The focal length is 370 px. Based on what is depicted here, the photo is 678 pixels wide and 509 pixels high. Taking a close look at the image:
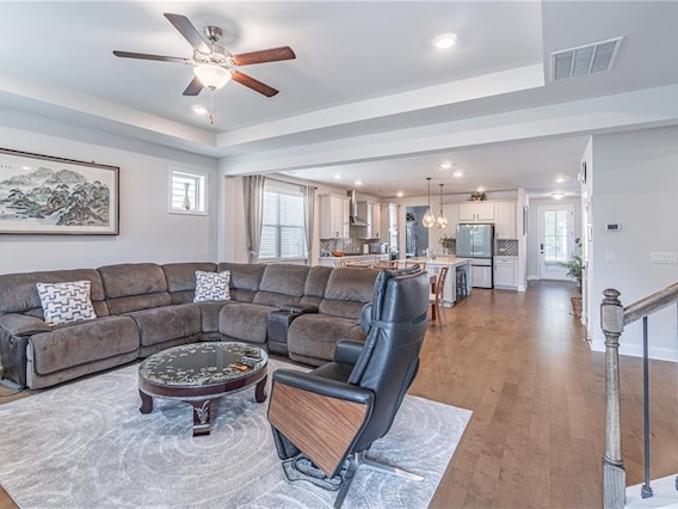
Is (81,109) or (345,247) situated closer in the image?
(81,109)

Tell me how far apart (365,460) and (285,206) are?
238 inches

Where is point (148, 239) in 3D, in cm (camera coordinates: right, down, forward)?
(-266, -21, 506)

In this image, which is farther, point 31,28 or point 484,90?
point 484,90

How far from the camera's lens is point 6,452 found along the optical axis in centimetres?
221

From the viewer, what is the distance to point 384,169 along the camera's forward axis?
22.8ft

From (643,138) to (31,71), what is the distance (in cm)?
617

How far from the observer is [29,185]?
3.84m

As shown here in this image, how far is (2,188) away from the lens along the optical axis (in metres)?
3.65

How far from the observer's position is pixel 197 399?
2401 mm

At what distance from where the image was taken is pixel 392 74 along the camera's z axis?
11.0ft

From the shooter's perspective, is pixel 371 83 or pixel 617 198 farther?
pixel 617 198

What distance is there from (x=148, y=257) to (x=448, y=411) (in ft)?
14.1

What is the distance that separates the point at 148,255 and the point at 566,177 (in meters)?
8.14

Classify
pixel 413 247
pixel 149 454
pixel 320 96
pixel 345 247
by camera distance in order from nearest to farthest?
1. pixel 149 454
2. pixel 320 96
3. pixel 345 247
4. pixel 413 247

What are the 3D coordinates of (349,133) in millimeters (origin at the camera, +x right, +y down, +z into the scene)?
(119, -1500, 4586)

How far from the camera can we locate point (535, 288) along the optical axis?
9660 mm

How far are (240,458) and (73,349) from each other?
2.05 m

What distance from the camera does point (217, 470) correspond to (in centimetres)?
209

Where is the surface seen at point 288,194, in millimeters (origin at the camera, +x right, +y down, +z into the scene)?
(-1065, -1253, 7654)

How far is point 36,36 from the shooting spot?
2699 mm

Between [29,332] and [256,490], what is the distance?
2511mm

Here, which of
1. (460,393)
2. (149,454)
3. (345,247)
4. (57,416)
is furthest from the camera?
(345,247)
